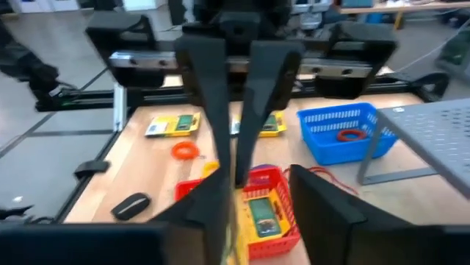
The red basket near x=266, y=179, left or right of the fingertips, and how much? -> 3.5 cm right
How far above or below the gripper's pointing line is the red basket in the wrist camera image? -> 13.5 cm down
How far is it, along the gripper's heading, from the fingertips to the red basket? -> 21.4 cm
